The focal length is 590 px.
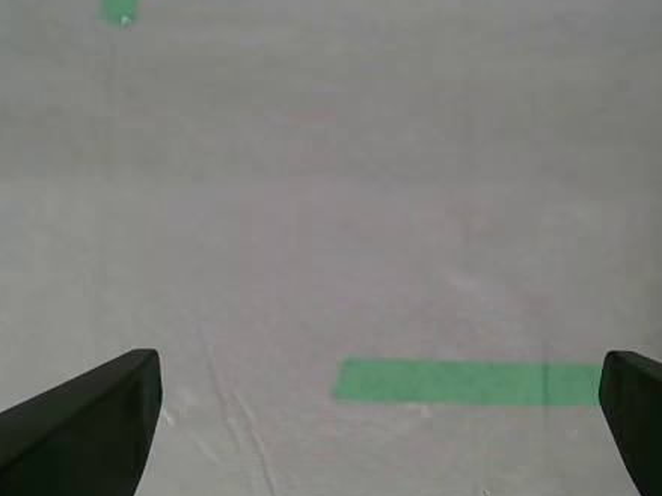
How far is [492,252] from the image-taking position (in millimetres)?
276

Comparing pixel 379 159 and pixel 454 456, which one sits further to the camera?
pixel 379 159

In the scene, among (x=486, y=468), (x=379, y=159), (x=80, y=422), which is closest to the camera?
(x=80, y=422)

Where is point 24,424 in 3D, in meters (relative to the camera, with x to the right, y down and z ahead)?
(-0.038, 0.022, 0.072)

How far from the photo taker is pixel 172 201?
11.13 inches

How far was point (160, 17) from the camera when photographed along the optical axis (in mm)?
299

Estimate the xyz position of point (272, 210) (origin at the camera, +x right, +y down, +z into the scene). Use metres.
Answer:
(-0.028, -0.018, 0.281)

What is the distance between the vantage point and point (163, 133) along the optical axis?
0.288 metres

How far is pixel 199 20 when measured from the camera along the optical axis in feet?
0.977

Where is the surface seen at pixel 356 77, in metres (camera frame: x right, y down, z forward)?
(0.012, -0.082, 0.291)

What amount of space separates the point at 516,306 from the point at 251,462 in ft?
0.462

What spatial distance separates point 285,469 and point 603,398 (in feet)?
0.609

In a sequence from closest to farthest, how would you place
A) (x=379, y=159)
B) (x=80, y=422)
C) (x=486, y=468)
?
(x=80, y=422), (x=486, y=468), (x=379, y=159)

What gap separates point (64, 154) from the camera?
28.8cm

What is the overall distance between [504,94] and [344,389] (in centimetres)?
16.0

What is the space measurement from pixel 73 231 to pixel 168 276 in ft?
0.170

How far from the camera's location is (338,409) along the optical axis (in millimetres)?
266

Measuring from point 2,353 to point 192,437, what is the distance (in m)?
0.099

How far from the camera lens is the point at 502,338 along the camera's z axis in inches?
10.63

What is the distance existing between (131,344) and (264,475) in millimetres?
86

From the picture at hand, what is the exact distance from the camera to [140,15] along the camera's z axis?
29.9 cm

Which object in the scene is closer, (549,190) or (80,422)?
(80,422)
